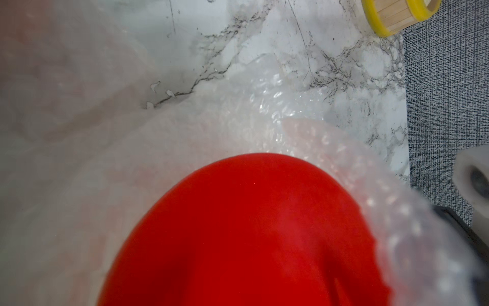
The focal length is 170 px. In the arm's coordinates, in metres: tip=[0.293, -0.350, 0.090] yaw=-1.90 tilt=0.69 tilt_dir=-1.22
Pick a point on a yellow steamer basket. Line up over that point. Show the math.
Yellow steamer basket: at (391, 15)
Going straight down, the gripper lands at: (206, 210)
Gap right in the picture ≈ 0.288 m
Gap up in the picture ≈ 0.245 m
Picture right, in the arm's axes = (cos(yaw), sin(yaw)) = (cos(-1.90), sin(-1.90)) = (-0.323, -0.946)
Picture up, in the arm's axes = (-sin(yaw), cos(yaw)) = (0.946, -0.323)
Move = gap right × picture right + gap up × picture up = 0.288 × (-0.323, -0.946) + 0.245 × (0.946, -0.323) = (0.139, -0.352) m
Target = tip + move = (0.293, -0.350) + (0.139, -0.352) = (0.432, -0.702) m
Length of the move = √(0.139² + (-0.352)²) = 0.378 m
Already lined up (within 0.02 m)? 0.378 ≥ 0.02, so no
